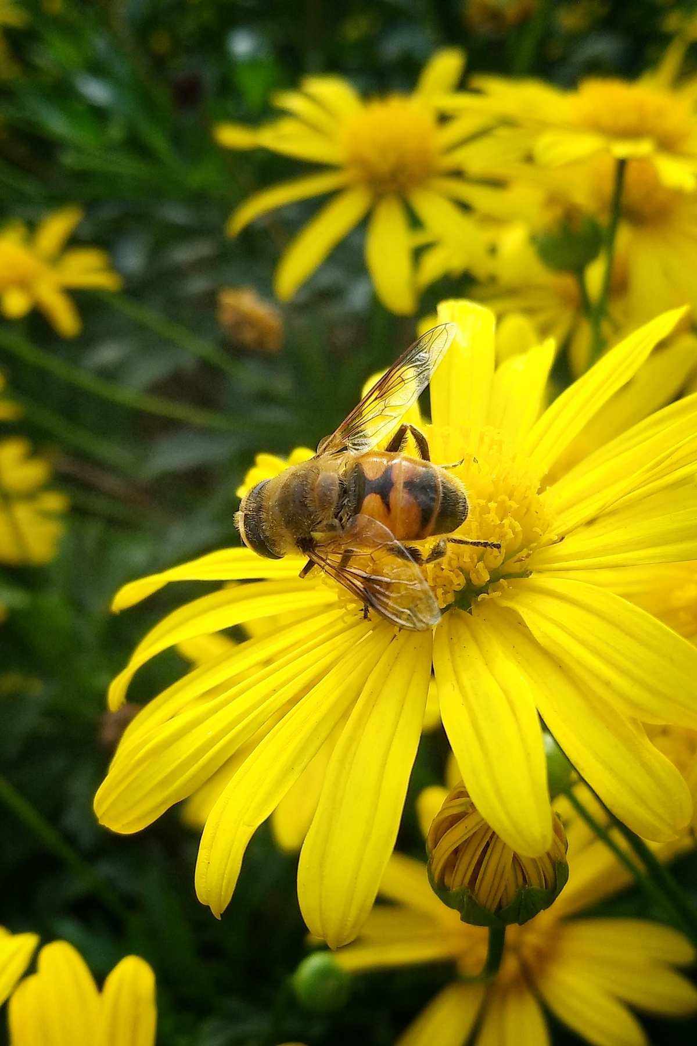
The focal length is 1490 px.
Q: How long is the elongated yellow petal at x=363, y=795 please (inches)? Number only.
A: 0.8
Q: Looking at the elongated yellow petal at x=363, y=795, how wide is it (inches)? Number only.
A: 0.2
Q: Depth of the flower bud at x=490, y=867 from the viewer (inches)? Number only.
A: 4.1
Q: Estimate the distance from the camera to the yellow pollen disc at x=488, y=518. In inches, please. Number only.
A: 4.4
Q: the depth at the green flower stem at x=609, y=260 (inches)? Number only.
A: 5.4
